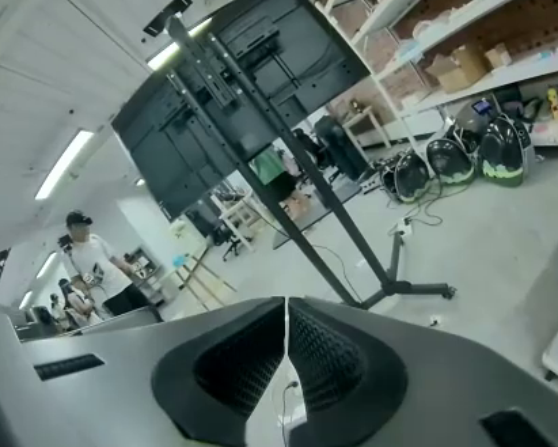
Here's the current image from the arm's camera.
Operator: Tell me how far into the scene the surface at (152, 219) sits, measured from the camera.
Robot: 432.3 cm
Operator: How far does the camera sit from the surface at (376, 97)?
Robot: 254.2 cm
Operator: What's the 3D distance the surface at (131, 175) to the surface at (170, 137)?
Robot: 443.9 cm
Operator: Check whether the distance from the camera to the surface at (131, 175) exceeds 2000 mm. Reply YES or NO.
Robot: YES
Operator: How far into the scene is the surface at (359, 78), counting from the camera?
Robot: 66.7 cm
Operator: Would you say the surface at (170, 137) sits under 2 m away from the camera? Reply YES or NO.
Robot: YES
